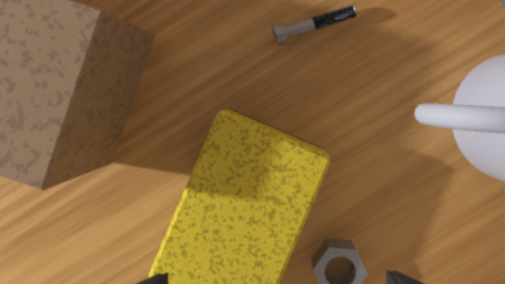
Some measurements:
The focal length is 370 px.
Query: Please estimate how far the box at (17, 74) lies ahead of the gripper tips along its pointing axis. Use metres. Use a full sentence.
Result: Along the gripper's pointing direction, the box at (17, 74) lies ahead of the fingertips by 0.029 m.
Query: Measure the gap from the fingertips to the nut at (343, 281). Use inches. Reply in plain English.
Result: Straight-line range from the fingertips to the nut at (343, 281): 4.0 in.
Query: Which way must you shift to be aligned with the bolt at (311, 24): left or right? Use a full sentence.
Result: In this image, the bolt at (311, 24) sits on the gripper's right.
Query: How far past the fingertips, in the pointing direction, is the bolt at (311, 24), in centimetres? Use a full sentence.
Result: The along-axis distance from the fingertips to the bolt at (311, 24) works out to 8.1 cm.
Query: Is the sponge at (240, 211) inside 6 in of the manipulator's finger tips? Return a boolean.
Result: true
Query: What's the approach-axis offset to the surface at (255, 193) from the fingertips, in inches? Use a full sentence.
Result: The approach-axis offset between the TCP and the surface at (255, 193) is 2.5 in.
